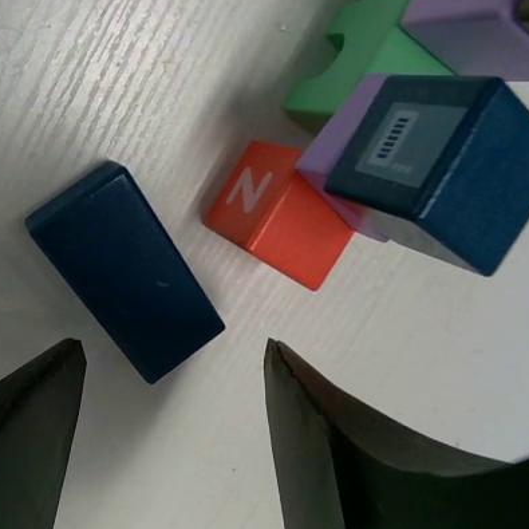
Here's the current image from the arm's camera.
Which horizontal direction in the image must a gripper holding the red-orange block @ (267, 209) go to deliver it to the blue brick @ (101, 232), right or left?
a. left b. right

a

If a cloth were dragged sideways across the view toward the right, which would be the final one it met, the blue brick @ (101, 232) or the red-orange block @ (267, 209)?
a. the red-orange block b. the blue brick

a

